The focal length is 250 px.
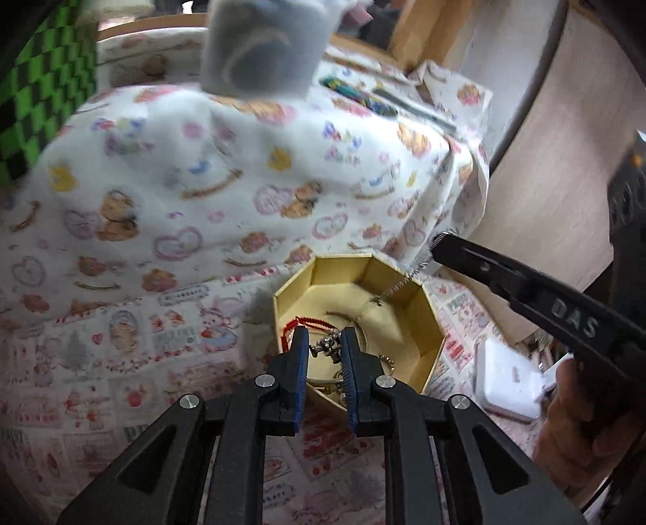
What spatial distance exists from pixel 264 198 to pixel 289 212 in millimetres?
27

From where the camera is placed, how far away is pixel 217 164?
0.122 meters

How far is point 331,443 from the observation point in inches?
5.56

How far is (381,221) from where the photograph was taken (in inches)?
9.87

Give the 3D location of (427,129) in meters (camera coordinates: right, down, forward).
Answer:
(0.094, -0.125, 0.180)

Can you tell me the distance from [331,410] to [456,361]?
0.162 meters

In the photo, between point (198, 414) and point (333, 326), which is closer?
point (198, 414)

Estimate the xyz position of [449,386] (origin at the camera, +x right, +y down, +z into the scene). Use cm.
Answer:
(12.4, 11.2, 19.5)

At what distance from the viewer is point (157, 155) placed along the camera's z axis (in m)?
0.097

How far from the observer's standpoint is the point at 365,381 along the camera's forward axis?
0.081 m

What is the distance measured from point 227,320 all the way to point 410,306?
15.4 centimetres

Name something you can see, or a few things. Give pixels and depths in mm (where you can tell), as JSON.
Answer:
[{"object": "white case", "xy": [505, 376], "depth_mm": 204}, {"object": "red cord", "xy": [311, 321]}, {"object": "bead chain", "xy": [386, 360]}, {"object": "cloth-draped mound", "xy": [242, 170], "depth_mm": 135}, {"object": "patterned cloth", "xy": [121, 364], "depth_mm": 129}, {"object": "silver chain", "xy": [408, 279]}]

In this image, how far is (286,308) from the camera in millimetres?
196

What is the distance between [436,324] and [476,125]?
247 mm

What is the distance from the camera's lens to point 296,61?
0.106m

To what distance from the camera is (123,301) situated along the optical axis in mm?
155

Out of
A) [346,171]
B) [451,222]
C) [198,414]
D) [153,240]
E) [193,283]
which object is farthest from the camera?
[451,222]

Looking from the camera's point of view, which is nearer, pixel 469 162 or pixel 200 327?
pixel 200 327
